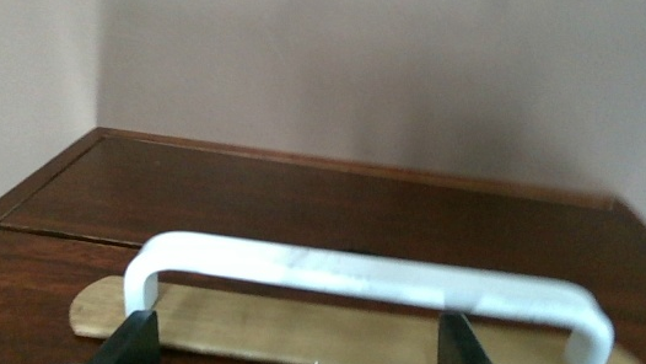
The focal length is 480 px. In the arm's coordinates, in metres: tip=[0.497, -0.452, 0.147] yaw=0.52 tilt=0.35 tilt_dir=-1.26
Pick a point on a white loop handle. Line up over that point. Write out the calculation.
White loop handle: at (498, 294)
Spot straight below the gripper: (298, 337)
Offset right in the image: about 0.066 m
Offset up in the image: about 0.020 m
Image right, in the arm's axes = (cos(yaw), sin(yaw)) = (cos(0.52), sin(0.52)) = (0.868, 0.497)
Image up, in the arm's axes = (-sin(yaw), cos(yaw)) = (-0.497, 0.868)
Move = offset right * image right + offset up * image up = 0.066 * (0.868, 0.497) + 0.020 * (-0.497, 0.868) = (0.047, 0.050) m
Target = tip + move = (0.497, -0.452) + (0.047, 0.050) = (0.544, -0.402) m
Length of the move = sqrt(0.047^2 + 0.050^2) = 0.069 m
Lined up before the move (within 0.02 m)? 0.069 >= 0.02, so no
